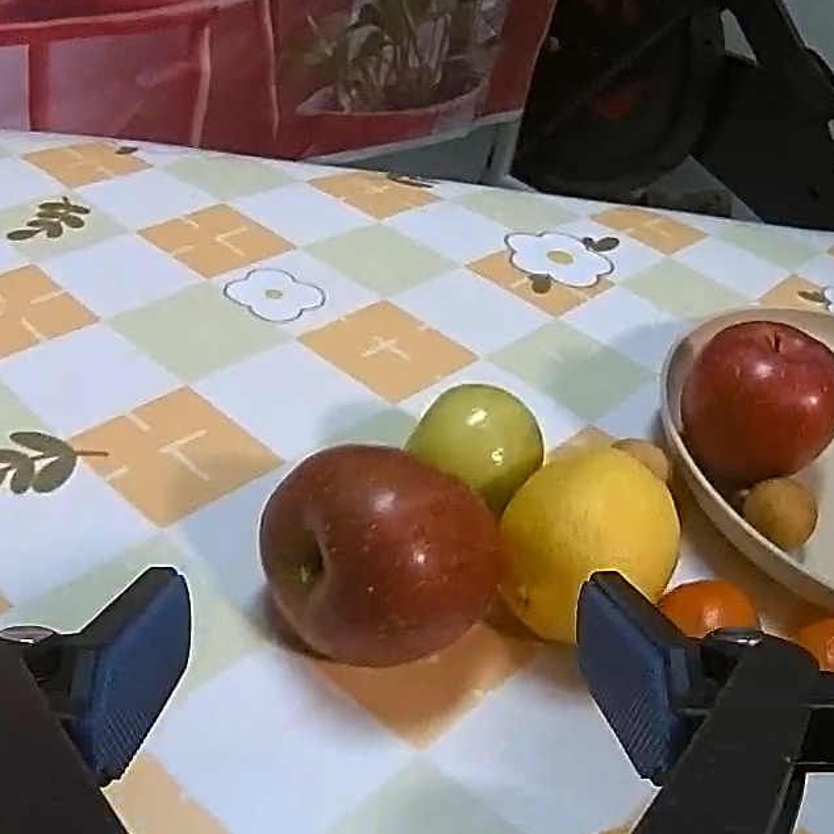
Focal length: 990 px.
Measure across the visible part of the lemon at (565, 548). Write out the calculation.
Physical span: about 5.6 cm
Endpoints: (504, 580), (670, 495)
Span in the image = sqrt((670 - 504)^2 + (580 - 495)^2) = 186 px
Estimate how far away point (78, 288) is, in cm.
41.4
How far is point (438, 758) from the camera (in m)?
0.256
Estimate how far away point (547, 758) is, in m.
0.260
